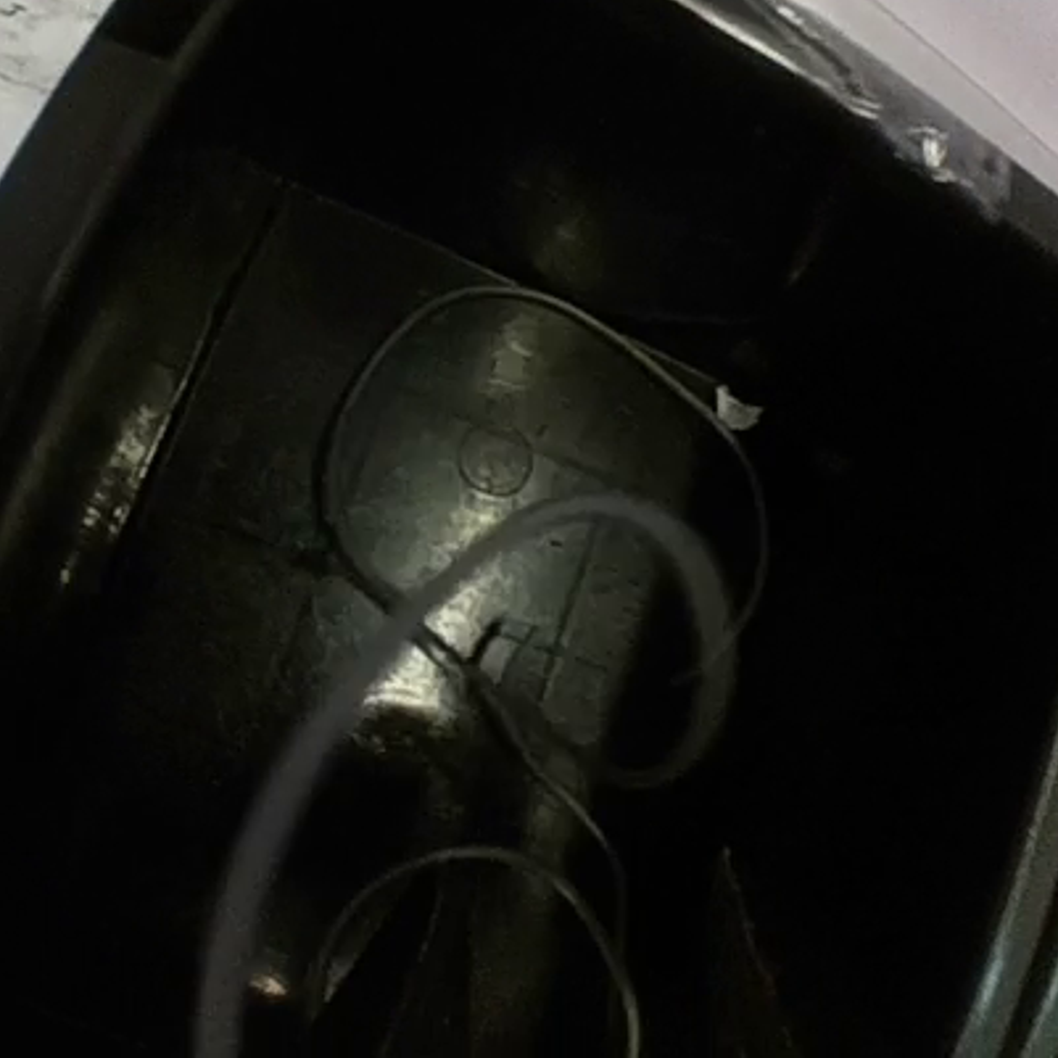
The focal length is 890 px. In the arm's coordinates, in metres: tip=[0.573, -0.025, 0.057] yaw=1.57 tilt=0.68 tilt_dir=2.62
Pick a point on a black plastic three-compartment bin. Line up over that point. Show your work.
Black plastic three-compartment bin: at (1054, 792)
Spot straight below the gripper: (481, 810)
Error right in the picture ≈ 0.042 m
Error up in the picture ≈ 0.013 m
Picture right, in the arm's axes = (cos(yaw), sin(yaw)) = (cos(1.57), sin(1.57)) = (0.001, 1.000)
Picture up, in the arm's axes = (-sin(yaw), cos(yaw)) = (-1.000, 0.001)
Move = error right × picture right + error up × picture up = 0.042 × (0.001, 1.000) + 0.013 × (-1.000, 0.001) = (-0.013, 0.042) m
Goal = tip + move = (0.573, -0.025) + (-0.013, 0.042) = (0.560, 0.017) m
Length of the move = √((-0.013)² + 0.042²) = 0.044 m
Lined up before the move (within 0.02 m)? 0.044 ≥ 0.02, so no
